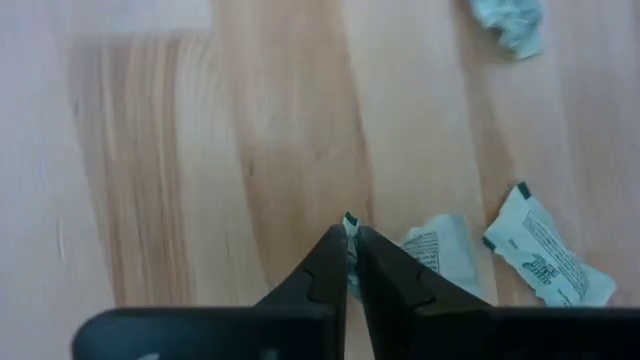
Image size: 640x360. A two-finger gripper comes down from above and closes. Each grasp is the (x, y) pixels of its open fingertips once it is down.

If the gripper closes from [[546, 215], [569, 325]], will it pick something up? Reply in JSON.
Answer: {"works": false, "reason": "slips"}

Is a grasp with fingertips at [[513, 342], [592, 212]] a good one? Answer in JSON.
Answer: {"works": true}

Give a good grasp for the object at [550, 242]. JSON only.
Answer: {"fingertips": [[511, 314], [577, 217]]}

